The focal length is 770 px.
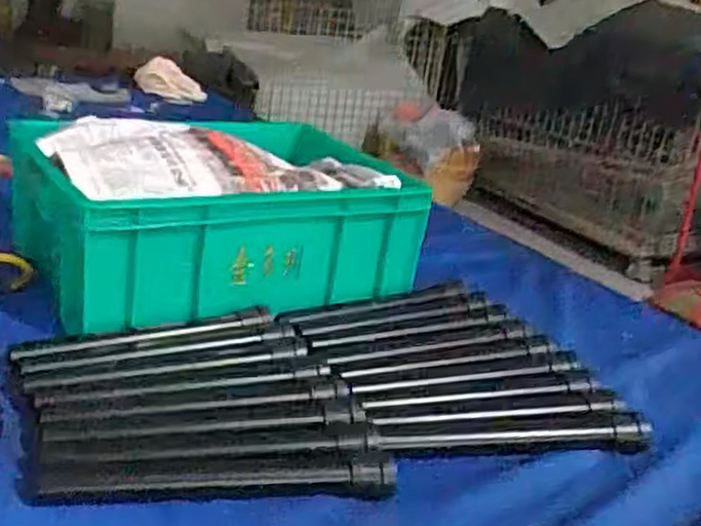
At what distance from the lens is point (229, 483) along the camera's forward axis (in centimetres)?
54.0

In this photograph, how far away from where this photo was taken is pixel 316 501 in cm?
54.3

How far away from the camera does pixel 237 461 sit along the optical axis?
0.554 meters

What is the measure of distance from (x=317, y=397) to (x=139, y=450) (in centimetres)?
15.9

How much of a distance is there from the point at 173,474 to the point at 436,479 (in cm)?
19.8

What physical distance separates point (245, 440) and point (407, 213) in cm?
35.9

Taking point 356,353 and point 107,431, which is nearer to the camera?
point 107,431

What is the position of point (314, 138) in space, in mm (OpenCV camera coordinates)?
(-49, -168, 1032)

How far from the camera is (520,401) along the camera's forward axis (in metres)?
0.691

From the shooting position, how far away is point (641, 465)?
64.0cm

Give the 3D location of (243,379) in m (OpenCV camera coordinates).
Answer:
(-0.091, 0.100, 0.654)

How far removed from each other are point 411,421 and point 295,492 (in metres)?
0.137

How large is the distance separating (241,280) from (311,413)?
0.643ft

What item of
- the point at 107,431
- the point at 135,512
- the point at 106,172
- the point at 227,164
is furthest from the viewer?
the point at 227,164

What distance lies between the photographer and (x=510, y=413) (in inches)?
26.63

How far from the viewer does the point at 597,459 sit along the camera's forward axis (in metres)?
0.640

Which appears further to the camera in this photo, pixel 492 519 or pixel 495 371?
pixel 495 371

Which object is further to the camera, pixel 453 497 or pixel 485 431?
pixel 485 431

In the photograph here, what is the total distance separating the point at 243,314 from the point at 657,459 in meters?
0.393

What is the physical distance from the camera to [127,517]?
51.1 cm

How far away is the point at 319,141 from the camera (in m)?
1.028

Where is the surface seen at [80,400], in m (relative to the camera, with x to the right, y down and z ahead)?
(-0.212, 0.108, 0.595)

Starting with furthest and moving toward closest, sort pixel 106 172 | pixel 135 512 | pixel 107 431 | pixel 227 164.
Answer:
pixel 227 164
pixel 106 172
pixel 107 431
pixel 135 512
